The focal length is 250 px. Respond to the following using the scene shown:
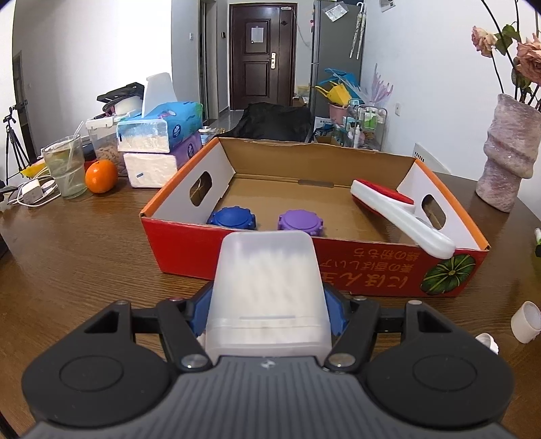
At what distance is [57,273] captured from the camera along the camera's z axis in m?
0.227

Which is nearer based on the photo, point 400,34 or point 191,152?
point 191,152

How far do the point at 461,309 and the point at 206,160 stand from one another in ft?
1.195

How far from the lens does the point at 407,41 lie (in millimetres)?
1176

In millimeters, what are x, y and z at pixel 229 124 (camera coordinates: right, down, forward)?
(-576, -1460, 3437)

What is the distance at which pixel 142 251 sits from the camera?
0.269 meters

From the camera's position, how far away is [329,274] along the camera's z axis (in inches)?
8.19

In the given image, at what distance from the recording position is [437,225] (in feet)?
0.901

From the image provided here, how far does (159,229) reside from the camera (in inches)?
7.91

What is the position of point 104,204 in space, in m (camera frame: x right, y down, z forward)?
(-0.270, -0.035, 0.352)

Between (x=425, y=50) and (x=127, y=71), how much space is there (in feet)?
9.037

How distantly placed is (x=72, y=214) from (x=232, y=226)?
29.2 cm

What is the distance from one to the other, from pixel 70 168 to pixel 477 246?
1.996 ft

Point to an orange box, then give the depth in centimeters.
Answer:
[360, 269], 20.0 centimeters

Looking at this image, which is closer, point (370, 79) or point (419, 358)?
point (419, 358)

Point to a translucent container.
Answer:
(267, 294)

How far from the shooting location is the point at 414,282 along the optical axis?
0.204 metres

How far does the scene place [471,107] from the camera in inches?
27.93

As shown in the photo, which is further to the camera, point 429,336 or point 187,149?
point 187,149
